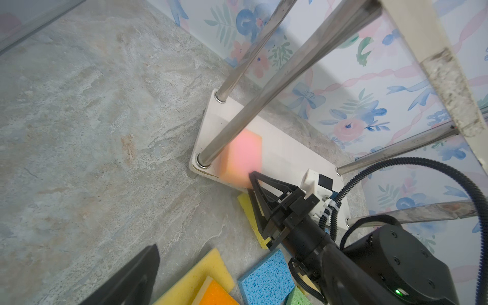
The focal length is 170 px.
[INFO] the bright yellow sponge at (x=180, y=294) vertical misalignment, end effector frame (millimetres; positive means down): 193
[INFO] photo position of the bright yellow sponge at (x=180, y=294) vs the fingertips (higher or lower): lower
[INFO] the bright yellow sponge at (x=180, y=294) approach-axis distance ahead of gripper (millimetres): 73
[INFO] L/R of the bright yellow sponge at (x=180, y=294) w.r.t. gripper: left
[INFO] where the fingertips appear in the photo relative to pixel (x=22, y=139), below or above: below
